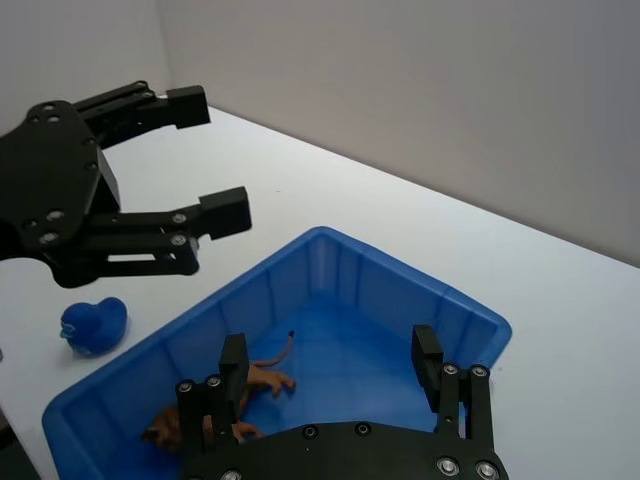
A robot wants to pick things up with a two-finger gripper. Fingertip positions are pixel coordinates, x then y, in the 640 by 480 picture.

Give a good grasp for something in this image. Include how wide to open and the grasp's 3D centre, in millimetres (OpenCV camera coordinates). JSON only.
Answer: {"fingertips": [[66, 362], [128, 293]], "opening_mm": 76, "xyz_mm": [-187, 73, 334]}

